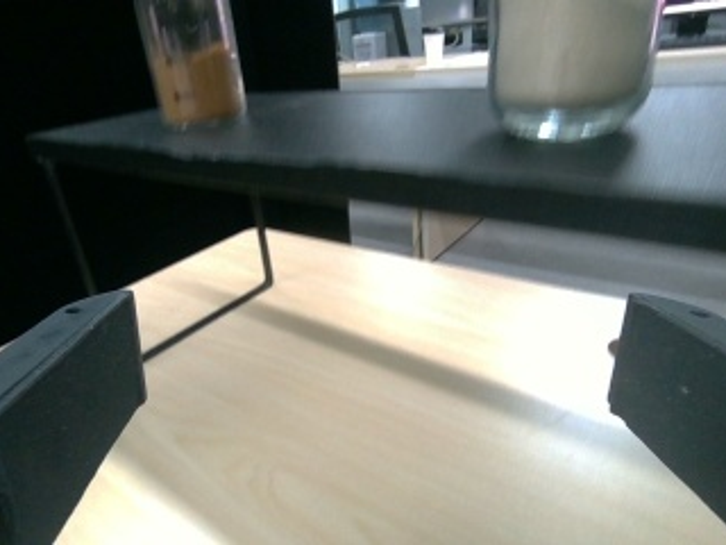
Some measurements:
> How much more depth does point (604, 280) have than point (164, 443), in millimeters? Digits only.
1394
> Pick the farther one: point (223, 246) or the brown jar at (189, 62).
point (223, 246)
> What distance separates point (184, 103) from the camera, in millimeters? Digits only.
349
